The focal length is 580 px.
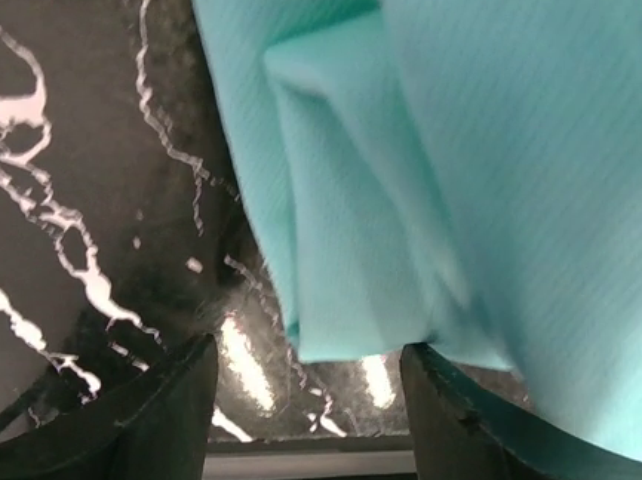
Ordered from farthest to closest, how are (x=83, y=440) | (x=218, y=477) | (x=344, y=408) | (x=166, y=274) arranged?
(x=218, y=477) → (x=344, y=408) → (x=166, y=274) → (x=83, y=440)

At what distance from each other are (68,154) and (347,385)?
10.0 cm

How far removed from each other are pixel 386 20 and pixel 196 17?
0.037 metres

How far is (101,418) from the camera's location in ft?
0.286

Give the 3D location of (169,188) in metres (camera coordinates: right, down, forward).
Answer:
(-0.034, -0.012, 0.132)

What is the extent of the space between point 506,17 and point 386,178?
0.109 feet

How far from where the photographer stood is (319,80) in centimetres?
9.8

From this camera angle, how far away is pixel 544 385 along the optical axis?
3.76 inches

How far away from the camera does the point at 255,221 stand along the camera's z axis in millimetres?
126

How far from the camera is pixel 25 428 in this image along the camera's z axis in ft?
0.681

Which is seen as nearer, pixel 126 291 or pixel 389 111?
pixel 389 111

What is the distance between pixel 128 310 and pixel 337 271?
0.068 meters

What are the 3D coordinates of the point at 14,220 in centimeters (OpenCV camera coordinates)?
(-7.6, -0.5, 14.3)

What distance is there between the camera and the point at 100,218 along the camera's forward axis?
0.460 feet

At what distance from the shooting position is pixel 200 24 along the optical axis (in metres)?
0.101

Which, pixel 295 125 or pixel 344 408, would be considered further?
pixel 344 408

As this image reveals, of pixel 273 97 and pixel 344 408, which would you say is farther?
pixel 344 408

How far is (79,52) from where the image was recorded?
0.113 meters

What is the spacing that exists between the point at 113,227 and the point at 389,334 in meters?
0.072

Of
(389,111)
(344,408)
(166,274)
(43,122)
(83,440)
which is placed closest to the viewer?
(83,440)

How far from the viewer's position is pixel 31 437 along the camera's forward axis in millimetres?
79

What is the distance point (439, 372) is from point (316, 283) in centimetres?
3.3

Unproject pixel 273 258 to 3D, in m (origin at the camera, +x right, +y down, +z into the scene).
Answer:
(-0.011, 0.004, 0.131)
